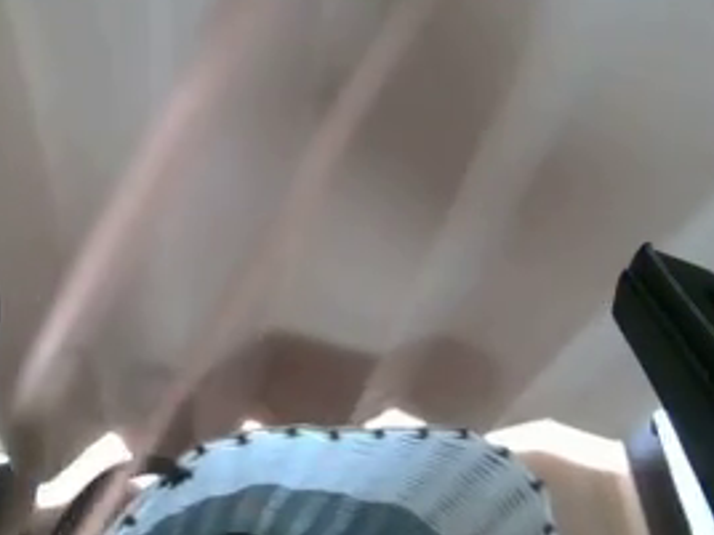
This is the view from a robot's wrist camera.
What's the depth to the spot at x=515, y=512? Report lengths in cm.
It's about 70.7 centimetres away.

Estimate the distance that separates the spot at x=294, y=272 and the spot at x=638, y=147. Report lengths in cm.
Looks like 25.2 centimetres.

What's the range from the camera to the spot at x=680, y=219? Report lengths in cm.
Somewhere near 70.3 centimetres.

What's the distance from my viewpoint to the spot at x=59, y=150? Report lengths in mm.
484 millimetres from the camera.

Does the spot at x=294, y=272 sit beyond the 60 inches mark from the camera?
no

